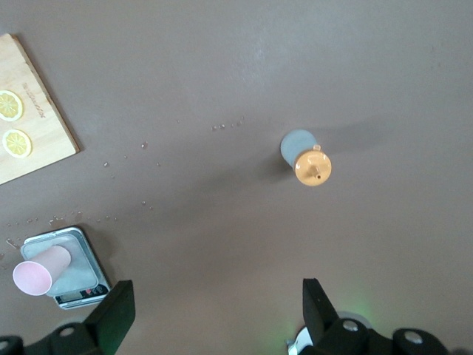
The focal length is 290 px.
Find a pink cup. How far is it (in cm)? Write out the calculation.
Location: (35, 275)
Edges: (35, 255), (51, 286)
Span in pixels = √((51 - 35)² + (286 - 255)²) = 35 px
Actual span ≈ 6.9 cm
Distance from the camera = focal length × actual span / span in pixels = 290 × 6.9 / 35 = 57.2 cm
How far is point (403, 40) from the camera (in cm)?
49.8
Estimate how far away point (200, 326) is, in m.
0.726
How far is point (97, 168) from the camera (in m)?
0.608
